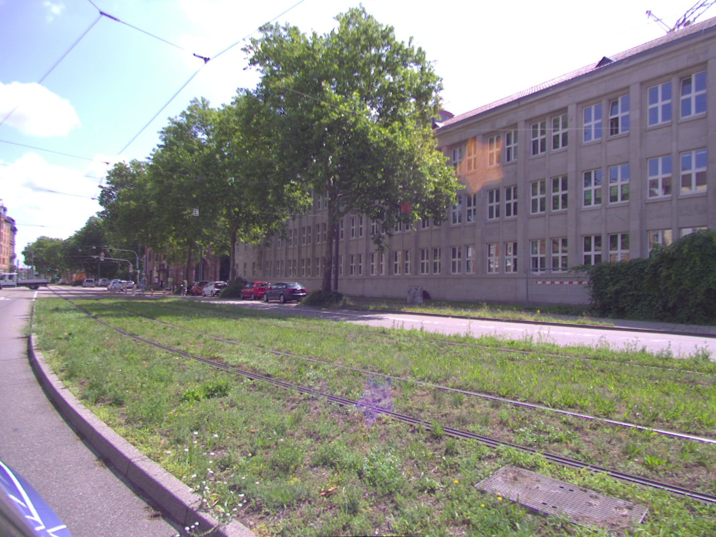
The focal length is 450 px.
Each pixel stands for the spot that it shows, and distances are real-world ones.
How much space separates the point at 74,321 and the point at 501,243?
23.3 metres

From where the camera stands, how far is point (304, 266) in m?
50.9

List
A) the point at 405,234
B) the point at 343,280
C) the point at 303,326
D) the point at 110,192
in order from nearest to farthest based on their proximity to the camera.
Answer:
the point at 303,326 → the point at 405,234 → the point at 343,280 → the point at 110,192

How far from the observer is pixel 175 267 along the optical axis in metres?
78.0

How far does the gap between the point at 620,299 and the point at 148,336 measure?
16.2 m

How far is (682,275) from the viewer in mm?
15025

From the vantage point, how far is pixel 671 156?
20810mm

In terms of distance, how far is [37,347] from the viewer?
8.69 m

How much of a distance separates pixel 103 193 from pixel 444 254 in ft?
183

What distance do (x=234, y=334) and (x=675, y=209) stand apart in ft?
68.0

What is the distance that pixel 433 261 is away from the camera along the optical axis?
33.8 meters

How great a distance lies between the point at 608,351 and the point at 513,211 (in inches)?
966

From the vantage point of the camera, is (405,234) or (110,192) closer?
(405,234)

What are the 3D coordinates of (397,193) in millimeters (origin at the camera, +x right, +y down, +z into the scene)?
(1818, -3354, 20441)

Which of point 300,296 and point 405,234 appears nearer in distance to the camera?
point 300,296

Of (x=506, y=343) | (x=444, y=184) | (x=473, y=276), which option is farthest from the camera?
(x=473, y=276)

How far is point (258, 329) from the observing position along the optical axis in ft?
39.9

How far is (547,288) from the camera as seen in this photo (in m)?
25.3

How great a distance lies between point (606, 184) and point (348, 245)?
24557mm

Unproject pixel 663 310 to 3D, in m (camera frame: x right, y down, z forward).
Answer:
(10.87, 1.45, 15.50)

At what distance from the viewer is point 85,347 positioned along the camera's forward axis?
8.52 meters

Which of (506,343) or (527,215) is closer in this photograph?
(506,343)

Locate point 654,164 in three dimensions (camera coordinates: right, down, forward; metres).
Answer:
(15.47, -5.30, 22.67)
